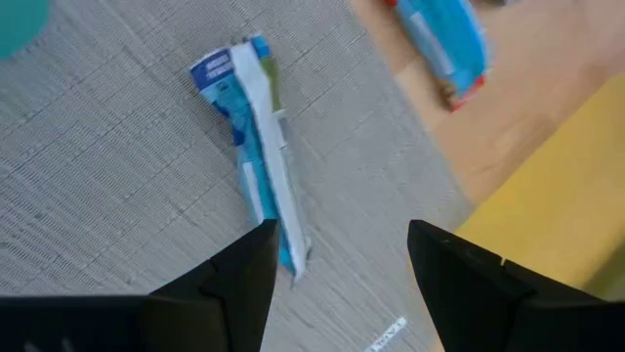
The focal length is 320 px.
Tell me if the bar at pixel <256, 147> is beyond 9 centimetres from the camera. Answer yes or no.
Yes.
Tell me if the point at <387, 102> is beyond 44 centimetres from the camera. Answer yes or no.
No.
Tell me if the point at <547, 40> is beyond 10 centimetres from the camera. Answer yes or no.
Yes.
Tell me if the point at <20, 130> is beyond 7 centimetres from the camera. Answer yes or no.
Yes.
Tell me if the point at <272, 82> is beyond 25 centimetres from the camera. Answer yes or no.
No.
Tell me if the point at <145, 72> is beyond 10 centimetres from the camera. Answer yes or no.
Yes.
